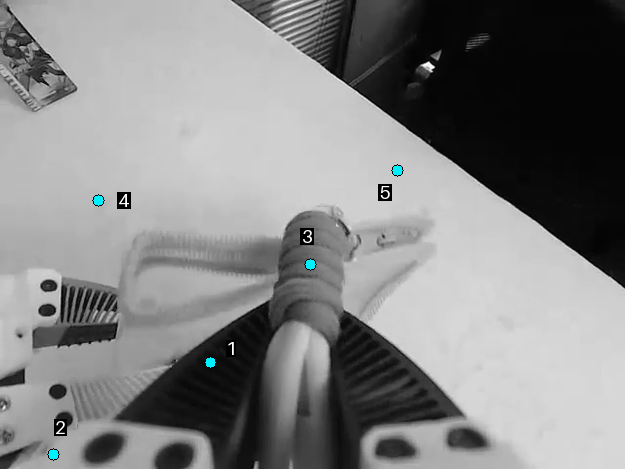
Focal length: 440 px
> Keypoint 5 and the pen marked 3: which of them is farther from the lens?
Keypoint 5
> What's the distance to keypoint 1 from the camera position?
0.101 m
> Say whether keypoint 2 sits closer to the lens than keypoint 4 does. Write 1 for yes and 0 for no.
1
